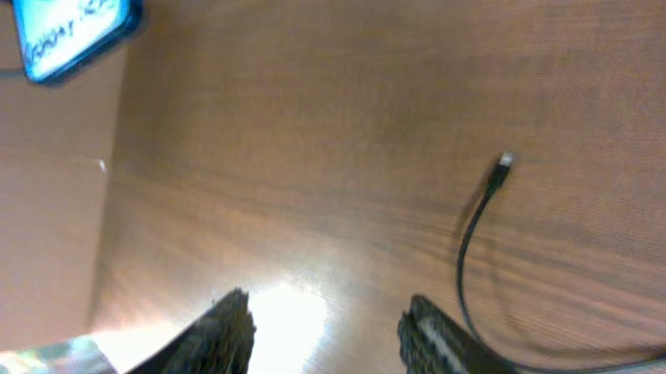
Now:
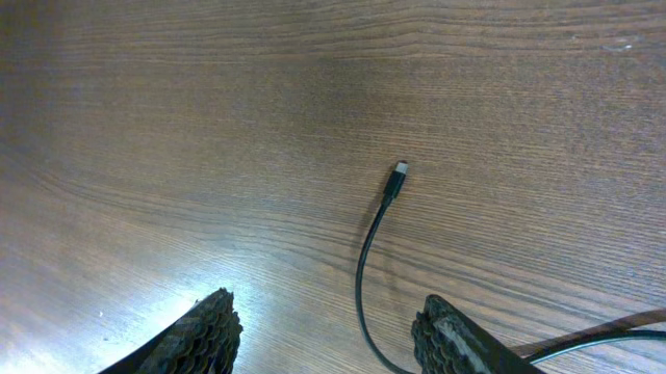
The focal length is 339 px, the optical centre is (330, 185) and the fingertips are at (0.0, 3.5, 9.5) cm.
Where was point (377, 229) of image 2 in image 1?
[477, 221]
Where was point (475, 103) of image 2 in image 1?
[591, 94]
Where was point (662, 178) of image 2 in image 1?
out of view
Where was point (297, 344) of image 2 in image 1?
[392, 329]
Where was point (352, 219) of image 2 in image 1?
[453, 211]
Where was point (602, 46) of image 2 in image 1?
out of view
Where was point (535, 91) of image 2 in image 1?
out of view
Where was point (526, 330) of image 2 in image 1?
[653, 332]
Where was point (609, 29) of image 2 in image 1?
out of view
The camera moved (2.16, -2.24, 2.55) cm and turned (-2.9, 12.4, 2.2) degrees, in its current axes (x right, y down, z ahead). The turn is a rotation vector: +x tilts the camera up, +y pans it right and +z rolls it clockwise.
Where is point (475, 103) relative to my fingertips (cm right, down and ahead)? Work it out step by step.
Match in image 1: (591, 94)
Lens distortion: small
Corrected for the turn = (591, 94) rotated by (2.9, -12.4, -2.2) degrees = (489, 80)
Parallax in y = 80 − 103 = -23 px
Pixels from centre = 80 − 185 = -105 px
Depth = (focal length × move down − pixels from centre × move ahead) ÷ parallax = (339 × (-2.24) − (-105) × 2.55) ÷ (-23) = (-759.36 − (-267.75)) ÷ (-23) = -491.61 ÷ (-23) = 21.4 cm
Right of the camera = (x − centre x) × depth ÷ focal length = (475 − 330) × 21.4 ÷ 339 = 9.2 cm
Down from the camera = (y − centre y) × depth ÷ focal length = (103 − 185) × 21.4 ÷ 339 = -5.2 cm
From the fingertips = (right, down, depth) − fingertips = (9.2, -5.2, 21.4) − (0.0, 3.5, 9.5) = (9.2, -8.7, 11.9) cm
If I closed now, would that point be between the fingertips? no
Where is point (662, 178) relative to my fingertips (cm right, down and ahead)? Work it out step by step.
Match in image 1: out of view, so can't triangulate
Depth by eye ≈ 17.7 cm
Right of the camera ≈ 17.6 cm
Down from the camera ≈ -0.4 cm
From the fingertips = (right, down, depth) − fingertips = (17.6, -0.4, 17.7) − (0.0, 3.5, 9.5) = (17.6, -3.9, 8.2) cm
If I closed now, would that point be between the fingertips? no
